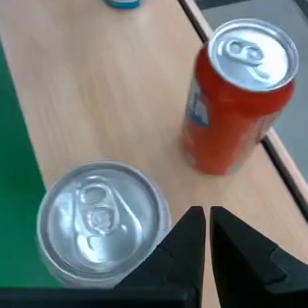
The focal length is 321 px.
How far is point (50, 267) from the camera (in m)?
0.135
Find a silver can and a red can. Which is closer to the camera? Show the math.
Silver can: at (101, 225), depth: about 14.1 cm
Red can: at (235, 103), depth: about 18.7 cm
Comparison: 14.1 < 18.7
Closer to the camera: silver can
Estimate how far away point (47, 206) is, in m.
0.143
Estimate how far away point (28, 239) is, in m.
0.292
